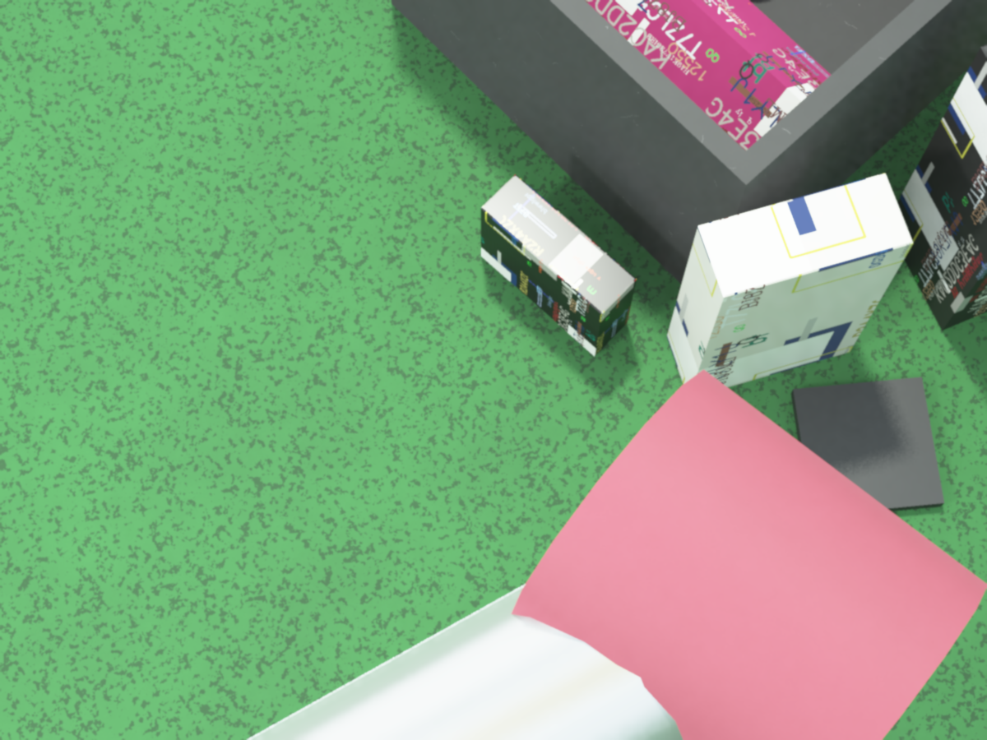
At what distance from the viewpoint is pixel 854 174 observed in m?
1.053

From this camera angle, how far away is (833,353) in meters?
1.012

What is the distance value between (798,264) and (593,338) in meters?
0.163

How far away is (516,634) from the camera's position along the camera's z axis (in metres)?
0.441

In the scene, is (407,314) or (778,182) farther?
(407,314)

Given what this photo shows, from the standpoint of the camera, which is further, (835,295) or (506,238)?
(506,238)

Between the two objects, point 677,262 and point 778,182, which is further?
point 677,262

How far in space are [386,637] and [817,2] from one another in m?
0.447

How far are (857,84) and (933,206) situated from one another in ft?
0.370

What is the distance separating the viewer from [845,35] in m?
1.077

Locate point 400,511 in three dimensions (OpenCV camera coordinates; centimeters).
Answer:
(-5.0, 7.6, 99.3)

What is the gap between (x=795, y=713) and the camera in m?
0.410

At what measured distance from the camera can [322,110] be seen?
1.065 metres

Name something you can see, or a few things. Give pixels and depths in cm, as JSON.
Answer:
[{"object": "box", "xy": [555, 265], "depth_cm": 96.1}]

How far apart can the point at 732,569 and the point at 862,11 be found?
73.3 cm

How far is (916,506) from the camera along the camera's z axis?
986mm

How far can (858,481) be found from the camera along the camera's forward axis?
3.247ft

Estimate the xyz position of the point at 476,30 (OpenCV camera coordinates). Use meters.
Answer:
(-0.009, -0.185, 1.005)
